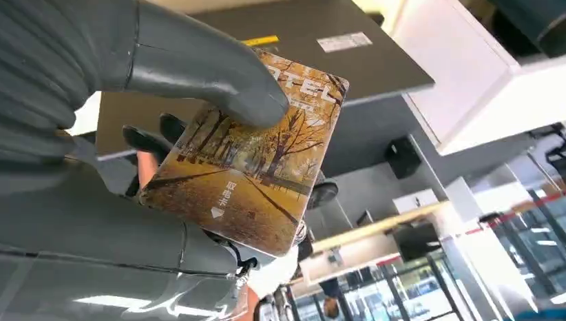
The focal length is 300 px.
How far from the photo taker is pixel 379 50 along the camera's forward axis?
0.378 metres

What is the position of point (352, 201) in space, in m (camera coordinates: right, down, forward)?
(0.660, 0.388, 2.826)

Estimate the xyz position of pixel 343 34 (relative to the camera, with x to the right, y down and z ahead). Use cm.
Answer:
(8.2, -17.2, 40.4)

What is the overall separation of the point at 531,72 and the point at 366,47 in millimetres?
229

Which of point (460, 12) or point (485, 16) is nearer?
point (460, 12)

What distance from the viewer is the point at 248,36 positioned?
1.323 feet

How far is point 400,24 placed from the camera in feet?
1.929

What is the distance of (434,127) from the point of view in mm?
568

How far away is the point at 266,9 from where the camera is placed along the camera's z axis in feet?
1.472

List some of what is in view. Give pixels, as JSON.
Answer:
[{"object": "card", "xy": [246, 175]}]

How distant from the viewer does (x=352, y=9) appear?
447mm

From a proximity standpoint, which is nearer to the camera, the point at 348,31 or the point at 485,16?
the point at 348,31

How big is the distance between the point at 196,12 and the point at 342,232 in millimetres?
2486

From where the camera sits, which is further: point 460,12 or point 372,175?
point 372,175

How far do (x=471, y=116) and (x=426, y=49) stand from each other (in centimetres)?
14.9

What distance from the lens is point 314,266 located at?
9.208ft

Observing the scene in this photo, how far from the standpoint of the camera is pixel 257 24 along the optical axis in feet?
1.383

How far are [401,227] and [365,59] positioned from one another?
2.773m
